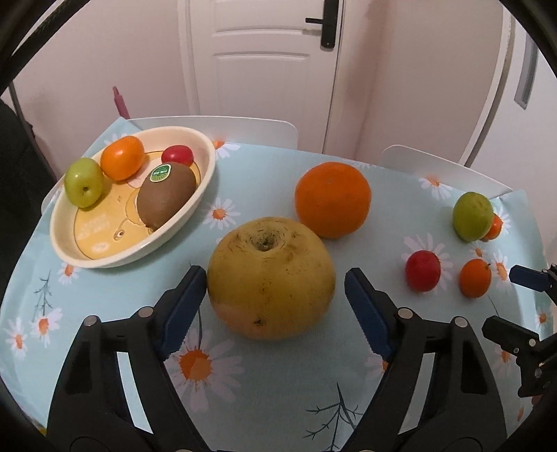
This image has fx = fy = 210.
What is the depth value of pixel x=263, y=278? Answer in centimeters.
Roughly 8.6 centimeters.
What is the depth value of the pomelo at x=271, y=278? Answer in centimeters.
Roughly 8.6 centimeters.
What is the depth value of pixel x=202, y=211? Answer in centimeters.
Roughly 18.7 centimeters.
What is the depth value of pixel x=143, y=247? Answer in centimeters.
Roughly 12.1 centimeters.
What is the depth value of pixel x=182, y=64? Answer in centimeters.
Roughly 88.2 centimeters.
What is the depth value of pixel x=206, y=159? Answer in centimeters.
Roughly 19.5 centimeters.
